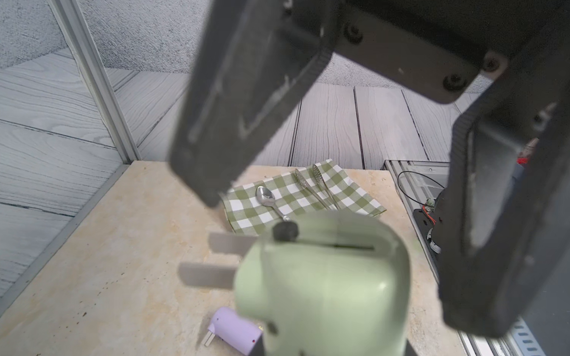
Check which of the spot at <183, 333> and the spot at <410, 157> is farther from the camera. The spot at <410, 157>
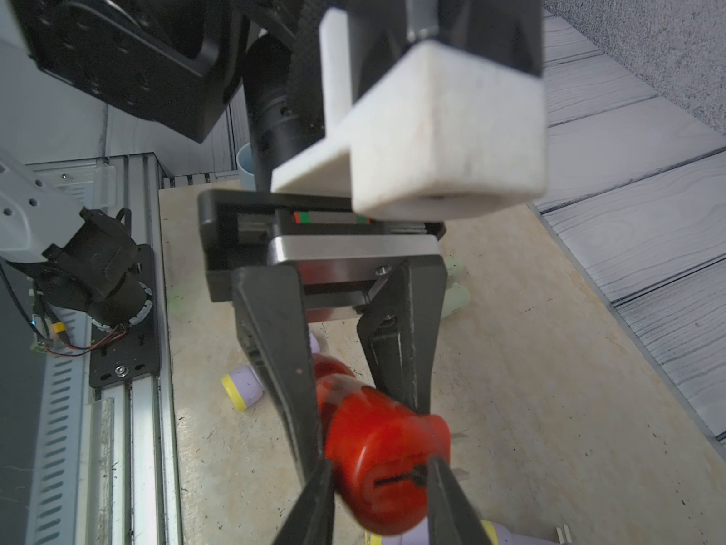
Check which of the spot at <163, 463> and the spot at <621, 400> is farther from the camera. The spot at <621, 400>
